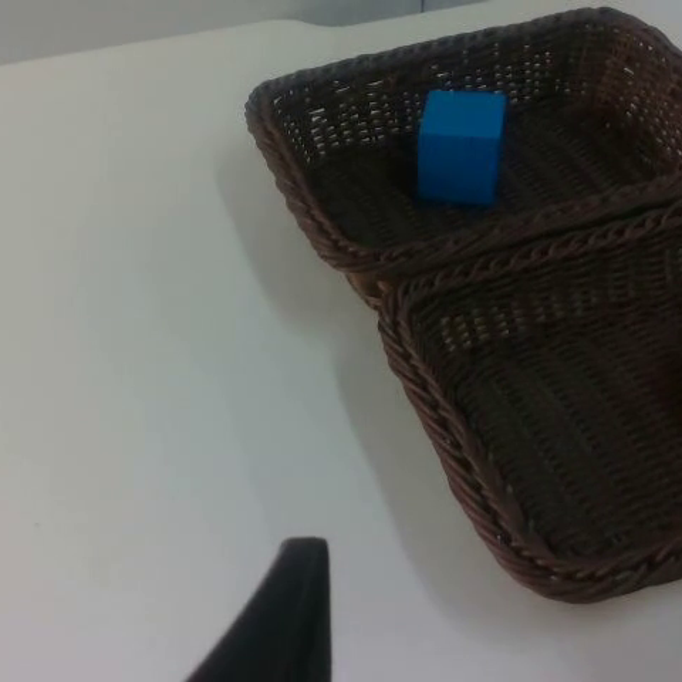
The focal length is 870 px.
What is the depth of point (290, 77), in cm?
57.0
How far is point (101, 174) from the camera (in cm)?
61.8
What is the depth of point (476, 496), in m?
0.379
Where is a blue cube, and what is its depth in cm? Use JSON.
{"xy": [461, 127], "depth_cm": 53.2}
